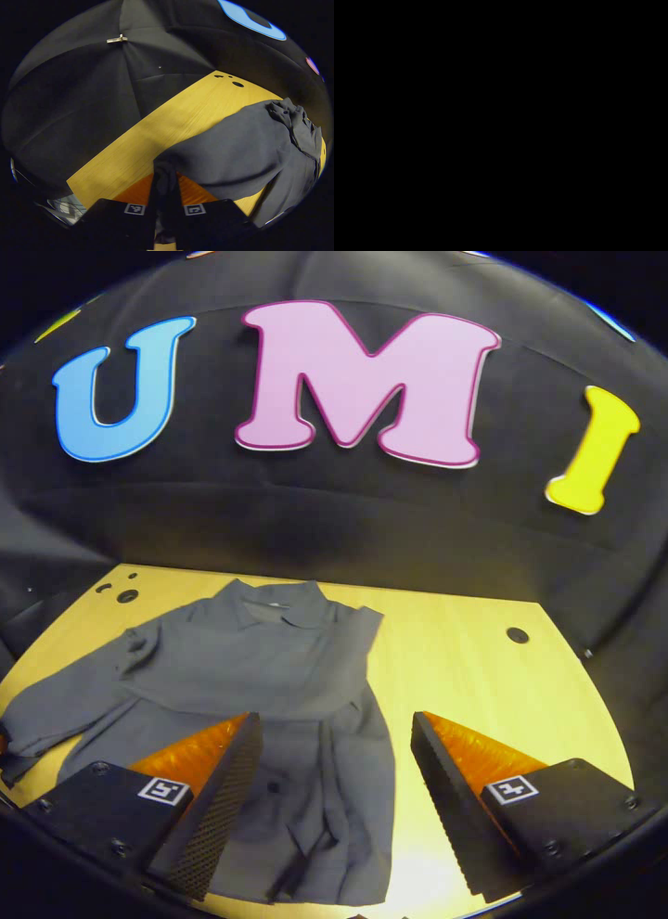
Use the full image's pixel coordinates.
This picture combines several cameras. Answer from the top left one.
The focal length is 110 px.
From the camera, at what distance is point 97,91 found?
0.435 metres

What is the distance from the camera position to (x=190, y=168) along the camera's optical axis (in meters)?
0.134

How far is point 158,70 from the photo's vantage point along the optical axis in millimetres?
525

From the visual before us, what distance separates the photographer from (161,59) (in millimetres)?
482

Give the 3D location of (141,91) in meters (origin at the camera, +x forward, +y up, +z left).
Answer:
(0.568, 0.209, 0.136)

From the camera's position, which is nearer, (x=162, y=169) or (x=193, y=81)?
(x=162, y=169)

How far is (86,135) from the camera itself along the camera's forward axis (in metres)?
0.489

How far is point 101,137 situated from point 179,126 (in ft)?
1.739

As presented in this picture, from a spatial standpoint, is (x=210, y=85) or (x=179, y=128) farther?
(x=210, y=85)

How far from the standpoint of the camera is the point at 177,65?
1.666 feet

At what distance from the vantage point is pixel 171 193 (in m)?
0.086

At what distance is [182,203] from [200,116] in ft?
0.642

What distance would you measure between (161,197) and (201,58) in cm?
64.0

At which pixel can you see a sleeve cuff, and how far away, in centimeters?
(166, 178), 11.4 centimeters

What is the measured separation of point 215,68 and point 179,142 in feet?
1.850

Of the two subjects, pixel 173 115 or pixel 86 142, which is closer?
pixel 173 115

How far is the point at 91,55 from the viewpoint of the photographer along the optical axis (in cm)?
31.4

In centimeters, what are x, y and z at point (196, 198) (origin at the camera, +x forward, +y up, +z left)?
(7.2, -6.8, -2.5)
